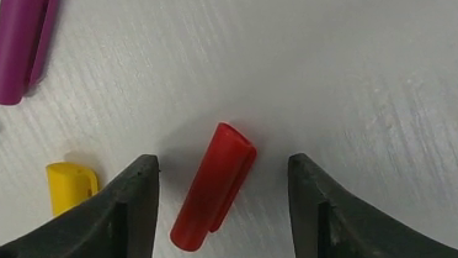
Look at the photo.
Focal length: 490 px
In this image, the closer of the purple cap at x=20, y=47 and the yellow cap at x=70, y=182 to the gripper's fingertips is the yellow cap.
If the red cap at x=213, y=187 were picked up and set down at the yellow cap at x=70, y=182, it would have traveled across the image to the left.
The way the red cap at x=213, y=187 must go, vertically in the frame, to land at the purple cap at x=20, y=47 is up.
